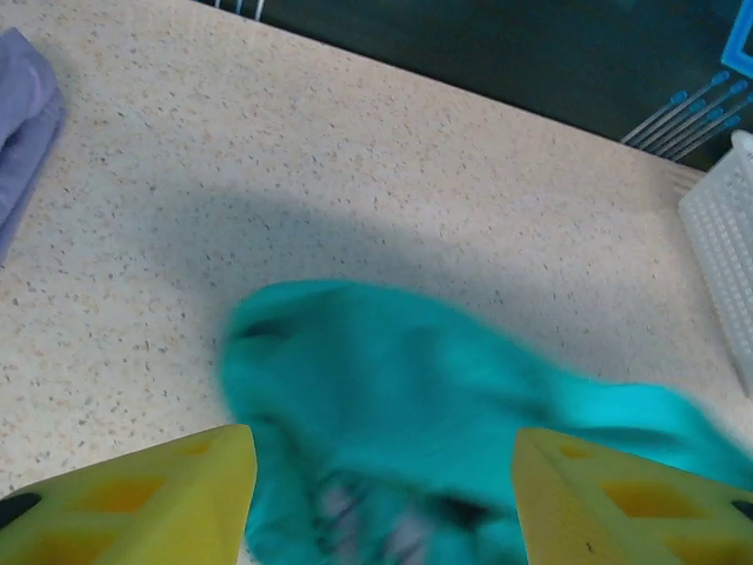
For the arm to point straight at the cloth at <32, 114>, its up/down shift in the gripper's own frame is 3.8 cm up.
To be level with the cloth at <32, 114>, the gripper must still advance 21.9 cm.
The side offset from the fingertips to the cloth at <32, 114> works out to 21.4 cm left.
